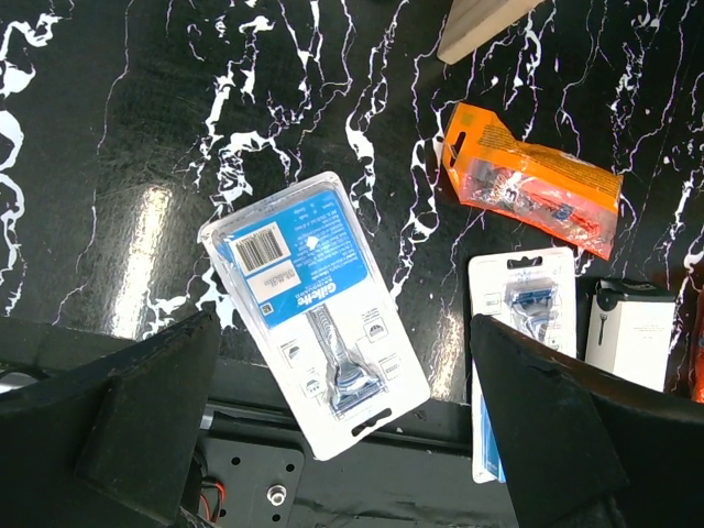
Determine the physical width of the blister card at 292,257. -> 10.3 centimetres.
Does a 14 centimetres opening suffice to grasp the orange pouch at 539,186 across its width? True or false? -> True.
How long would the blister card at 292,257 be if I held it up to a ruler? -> 19.6 centimetres.
